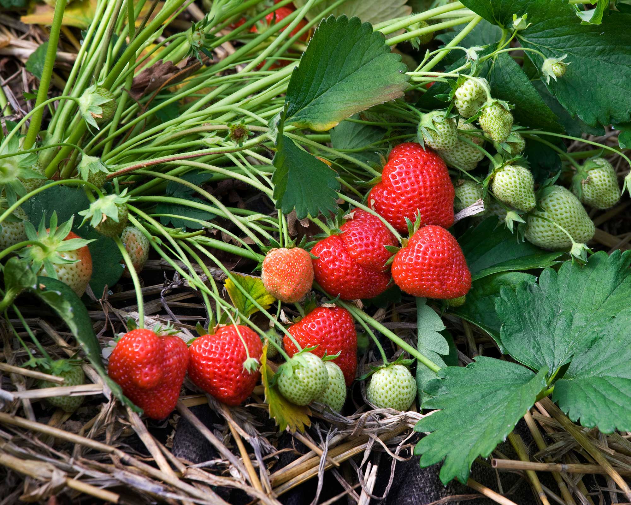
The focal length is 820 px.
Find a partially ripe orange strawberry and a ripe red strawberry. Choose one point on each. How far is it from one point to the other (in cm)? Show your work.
Partially ripe orange strawberry: at (287, 273), depth ≈ 36.6 cm
Ripe red strawberry: at (149, 370), depth ≈ 33.6 cm
Gap across the image ≈ 6.8 cm
Depth gap = 36.6 - 33.6 = 3.0 cm
Total distance = √(gap across the image² + depth gap²) = √(6.8² + 3.0²) = 7.4 cm
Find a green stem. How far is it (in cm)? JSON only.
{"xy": [388, 335], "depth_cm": 38.7}
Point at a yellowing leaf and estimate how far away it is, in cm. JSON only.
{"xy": [280, 403], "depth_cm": 35.7}
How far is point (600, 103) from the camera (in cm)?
40.4
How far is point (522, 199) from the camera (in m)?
0.40
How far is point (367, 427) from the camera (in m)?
0.37
